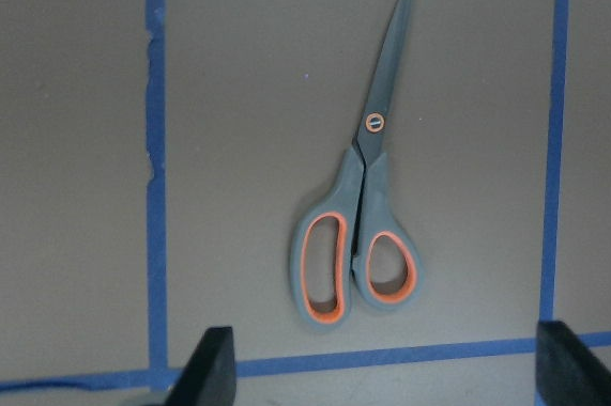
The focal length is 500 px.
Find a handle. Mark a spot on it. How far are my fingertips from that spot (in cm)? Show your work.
Where the fingertips would meet: pixel (381, 333), depth ≈ 16.0 cm
Handle: pixel (338, 205), depth ≈ 28.5 cm
Forward = object depth - fingertip depth = 28.5 - 16.0 = 12.5 cm
Right of the fingertips ≈ -1.5 cm
Down from the fingertips ≈ -2.9 cm
Distance = √(forward² + right² + down²) = √(12.5² + (-1.5)² + (-2.9)²) = 12.9 cm
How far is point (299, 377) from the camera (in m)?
0.295
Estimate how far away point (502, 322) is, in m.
0.319
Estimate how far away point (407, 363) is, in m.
0.308
